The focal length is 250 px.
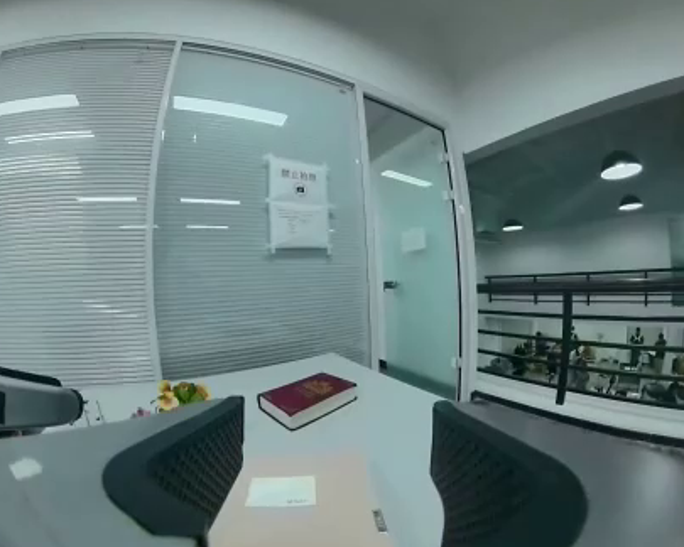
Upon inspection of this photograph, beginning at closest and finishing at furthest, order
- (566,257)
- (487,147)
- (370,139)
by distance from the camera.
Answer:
(370,139) → (487,147) → (566,257)

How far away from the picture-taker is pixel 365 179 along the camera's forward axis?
1437 millimetres

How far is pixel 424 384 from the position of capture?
2128mm

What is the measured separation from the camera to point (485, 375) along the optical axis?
1.982 meters

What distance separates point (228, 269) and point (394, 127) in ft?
4.785

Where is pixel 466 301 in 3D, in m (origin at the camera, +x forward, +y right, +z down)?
(1.845, 0.957, 0.210)

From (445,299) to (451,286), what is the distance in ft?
0.417

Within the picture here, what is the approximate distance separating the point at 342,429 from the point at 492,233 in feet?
17.991

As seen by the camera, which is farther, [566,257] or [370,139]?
[566,257]

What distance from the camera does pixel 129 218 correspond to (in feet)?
2.821

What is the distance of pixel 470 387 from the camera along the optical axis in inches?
72.15

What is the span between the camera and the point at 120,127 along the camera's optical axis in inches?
32.46

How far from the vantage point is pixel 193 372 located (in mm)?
967

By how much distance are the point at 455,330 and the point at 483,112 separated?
178.2cm

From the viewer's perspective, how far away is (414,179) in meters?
1.759

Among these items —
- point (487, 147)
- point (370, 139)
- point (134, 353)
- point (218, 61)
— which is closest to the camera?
point (134, 353)

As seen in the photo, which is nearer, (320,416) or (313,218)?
(320,416)

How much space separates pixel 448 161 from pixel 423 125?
347mm

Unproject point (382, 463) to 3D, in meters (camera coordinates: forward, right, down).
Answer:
(0.384, 0.073, 0.333)

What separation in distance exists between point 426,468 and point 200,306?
1004 mm

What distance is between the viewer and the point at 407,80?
1682mm

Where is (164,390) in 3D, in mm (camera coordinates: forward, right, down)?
(403, -339, 224)

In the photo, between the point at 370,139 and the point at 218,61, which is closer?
the point at 218,61
